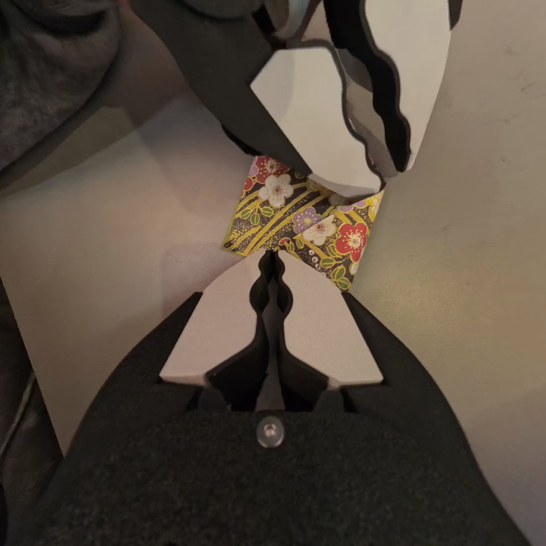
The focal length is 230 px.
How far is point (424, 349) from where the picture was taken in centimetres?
13.3

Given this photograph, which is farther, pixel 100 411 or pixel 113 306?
pixel 113 306

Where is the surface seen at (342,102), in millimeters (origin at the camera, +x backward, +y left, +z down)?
(-86, -26, -64)

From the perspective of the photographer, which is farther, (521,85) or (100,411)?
(521,85)

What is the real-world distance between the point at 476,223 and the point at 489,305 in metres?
0.047

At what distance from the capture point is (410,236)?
5.37 inches

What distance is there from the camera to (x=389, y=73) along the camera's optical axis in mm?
87

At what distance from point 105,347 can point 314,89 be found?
19.2 centimetres

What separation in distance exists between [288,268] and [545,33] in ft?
0.661

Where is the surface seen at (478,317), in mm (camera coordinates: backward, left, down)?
(-129, -116, 25)

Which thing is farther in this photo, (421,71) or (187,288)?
(187,288)

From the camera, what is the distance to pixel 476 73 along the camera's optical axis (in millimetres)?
135

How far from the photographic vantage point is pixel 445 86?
0.450 ft

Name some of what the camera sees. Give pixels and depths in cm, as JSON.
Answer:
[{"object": "grey sleeve", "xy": [44, 74], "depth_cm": 14.5}]

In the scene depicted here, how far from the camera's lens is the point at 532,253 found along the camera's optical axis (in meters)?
0.127

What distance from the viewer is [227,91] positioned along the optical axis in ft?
0.237

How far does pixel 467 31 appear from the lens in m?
0.137

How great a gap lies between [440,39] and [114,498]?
0.517 ft
